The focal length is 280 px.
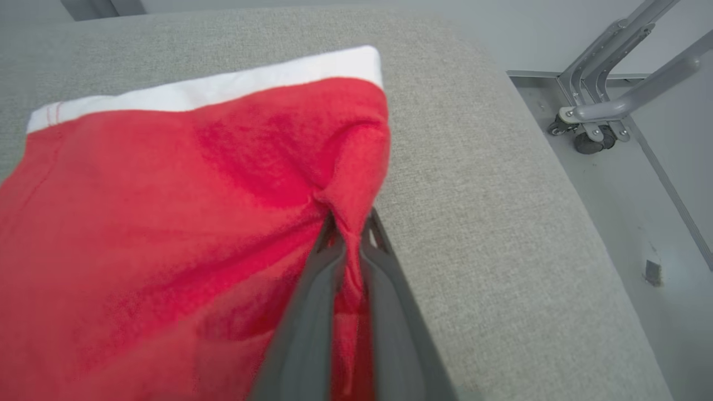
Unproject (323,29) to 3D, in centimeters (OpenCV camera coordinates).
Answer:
(-2.3, -12.3, 19.9)

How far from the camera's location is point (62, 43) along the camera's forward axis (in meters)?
0.170

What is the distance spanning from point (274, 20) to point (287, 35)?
0.020 m

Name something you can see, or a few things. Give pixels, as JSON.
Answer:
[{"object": "garment", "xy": [167, 222]}]

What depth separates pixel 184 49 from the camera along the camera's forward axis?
0.171 metres

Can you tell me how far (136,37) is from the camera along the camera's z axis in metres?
0.173

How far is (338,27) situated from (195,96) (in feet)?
0.376

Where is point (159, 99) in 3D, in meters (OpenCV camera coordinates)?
(-0.117, -0.059, 0.161)

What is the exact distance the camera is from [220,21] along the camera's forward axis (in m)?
0.194

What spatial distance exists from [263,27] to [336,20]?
0.179ft

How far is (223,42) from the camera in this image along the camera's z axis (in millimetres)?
179

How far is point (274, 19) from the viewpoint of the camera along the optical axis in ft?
0.654

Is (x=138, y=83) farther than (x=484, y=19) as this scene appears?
No

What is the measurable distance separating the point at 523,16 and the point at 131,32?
2.184 ft

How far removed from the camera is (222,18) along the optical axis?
0.646ft

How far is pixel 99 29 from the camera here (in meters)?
0.178
